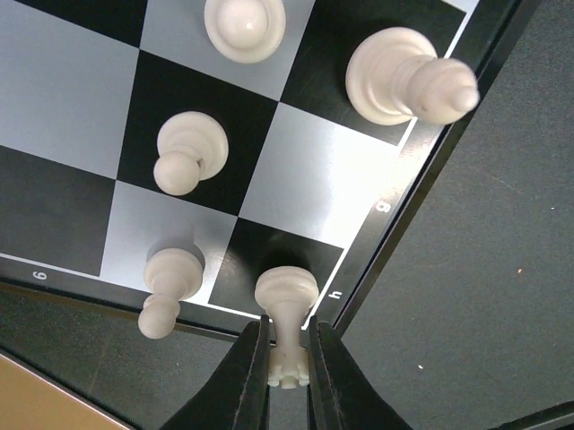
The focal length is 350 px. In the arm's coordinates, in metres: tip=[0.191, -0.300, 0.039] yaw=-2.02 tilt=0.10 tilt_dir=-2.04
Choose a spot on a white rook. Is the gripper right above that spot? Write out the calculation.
White rook: pixel (287, 296)
Going straight down, the gripper lands at: (290, 338)
Offset right in the picture ≈ 0.000 m
Offset up in the picture ≈ 0.010 m
Picture right, in the arm's axes = (cos(yaw), sin(yaw)) = (cos(-2.02), sin(-2.02)) = (-0.434, -0.901)
Picture up, in the arm's axes = (-sin(yaw), cos(yaw)) = (0.901, -0.434)
Move = offset right * picture right + offset up * picture up = 0.000 * (-0.434, -0.901) + 0.010 * (0.901, -0.434) = (0.009, -0.004) m
New position = tip + move = (0.191, -0.300) + (0.009, -0.004) = (0.200, -0.304) m
Length of the move = sqrt(0.009^2 + (-0.004)^2) = 0.010 m
Lined up (within 0.02 m)? 0.010 < 0.02, so yes
